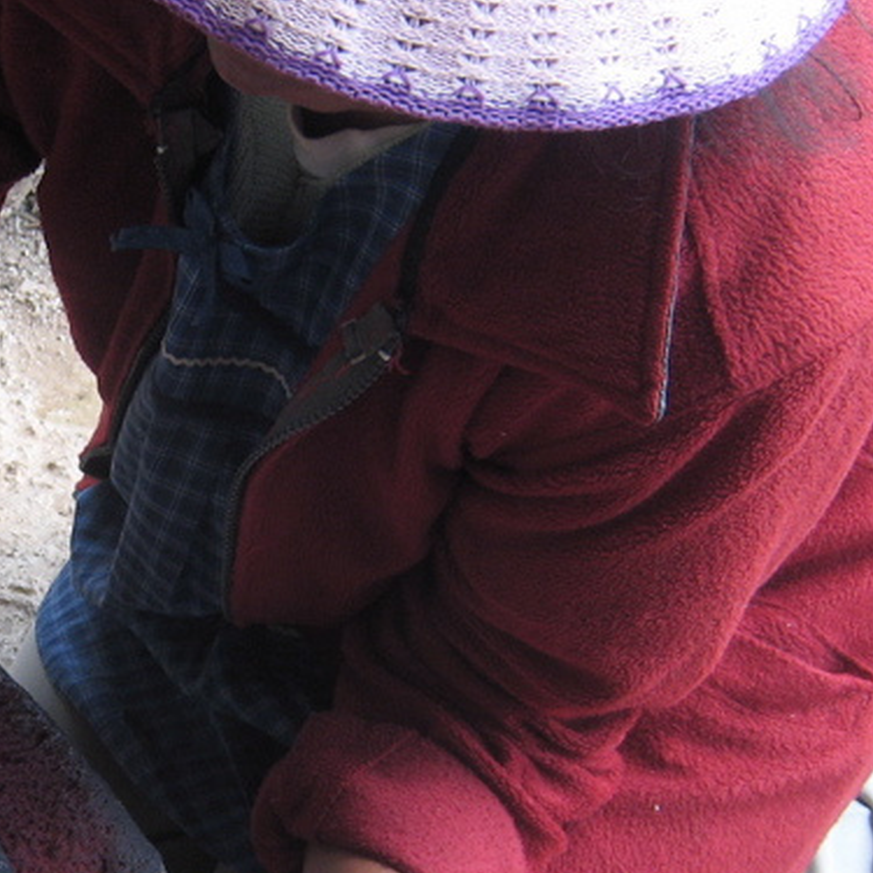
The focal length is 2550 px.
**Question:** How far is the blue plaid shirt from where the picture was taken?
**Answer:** around 95.5 cm

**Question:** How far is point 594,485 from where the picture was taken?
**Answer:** around 80.4 cm

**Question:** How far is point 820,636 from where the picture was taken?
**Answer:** around 93.9 cm

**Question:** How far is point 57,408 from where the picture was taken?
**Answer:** around 148.7 cm

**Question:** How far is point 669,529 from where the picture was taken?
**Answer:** around 80.5 cm

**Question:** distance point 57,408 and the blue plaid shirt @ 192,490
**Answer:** around 54.2 cm

